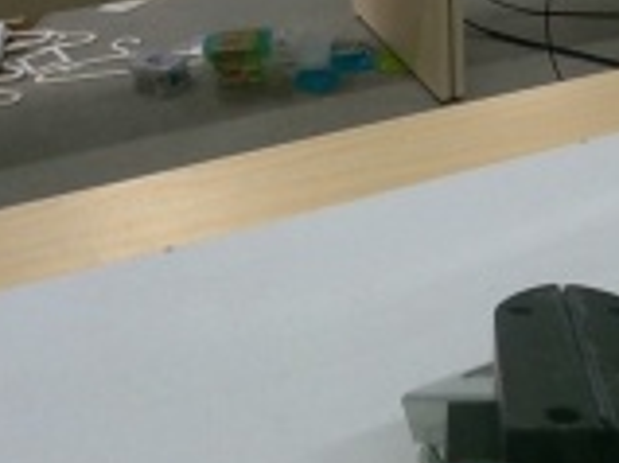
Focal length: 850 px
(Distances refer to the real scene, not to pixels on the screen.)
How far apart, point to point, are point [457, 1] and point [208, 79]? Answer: 62.3 cm
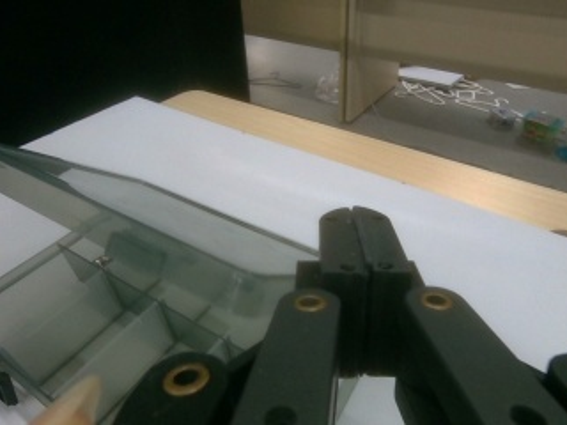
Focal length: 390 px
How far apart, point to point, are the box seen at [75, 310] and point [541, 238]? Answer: 33.4 cm
